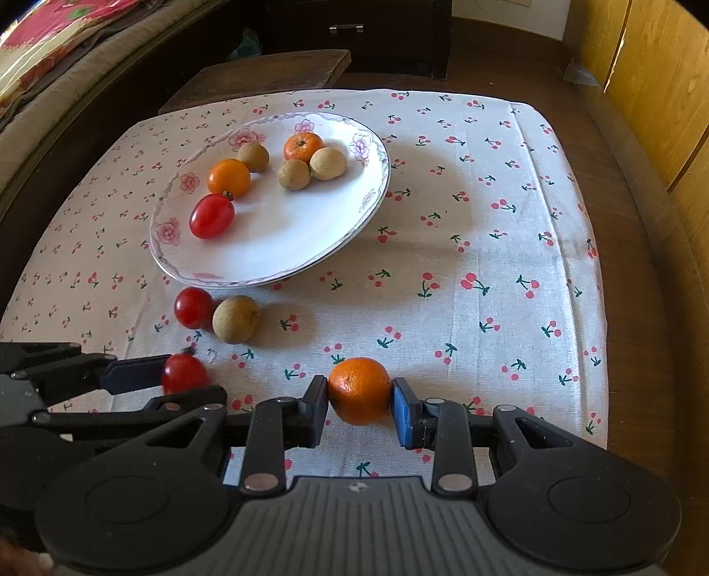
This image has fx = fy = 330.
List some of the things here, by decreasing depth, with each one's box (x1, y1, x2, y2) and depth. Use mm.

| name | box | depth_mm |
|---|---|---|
| wooden stool | [159, 49, 351, 114] | 379 |
| brown longan fruit | [236, 142, 269, 173] | 246 |
| white floral plate | [149, 112, 390, 288] | 231 |
| brown longan fruit | [278, 159, 311, 191] | 231 |

